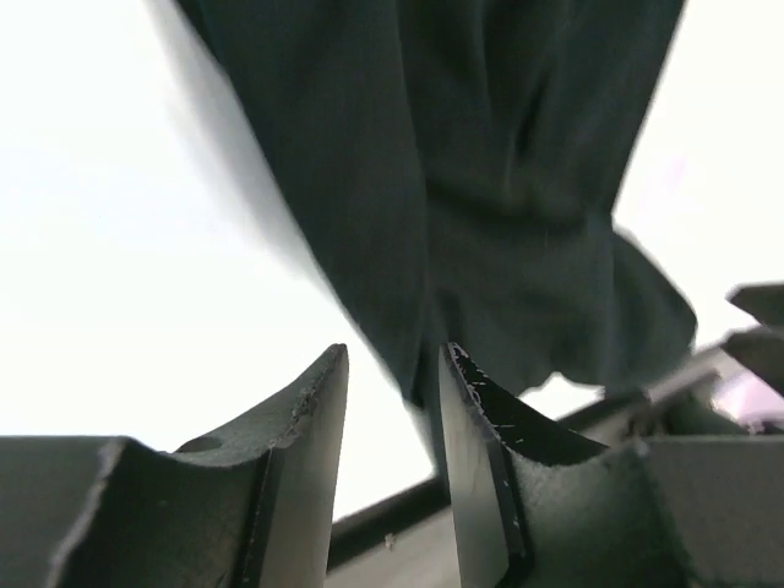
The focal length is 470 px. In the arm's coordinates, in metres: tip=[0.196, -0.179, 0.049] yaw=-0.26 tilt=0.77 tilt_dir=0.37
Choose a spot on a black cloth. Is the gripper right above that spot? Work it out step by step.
Black cloth: at (447, 140)
Going straight down, the gripper lands at: (322, 301)
Error right in the picture ≈ 0.044 m
Error up in the picture ≈ 0.056 m
Picture right, in the arm's axes = (cos(yaw), sin(yaw)) = (cos(-0.26), sin(-0.26)) = (0.966, -0.257)
Picture up, in the arm's axes = (-sin(yaw), cos(yaw)) = (0.257, 0.966)
Move = error right · picture right + error up · picture up = 0.044 · (0.966, -0.257) + 0.056 · (0.257, 0.966) = (0.057, 0.043) m
New position = tip + move = (0.196, -0.179) + (0.057, 0.043) = (0.253, -0.136) m
Distance to move = √(0.057² + 0.043²) = 0.071 m
Lined up (within 0.02 m)? 0.071 ≥ 0.02, so no
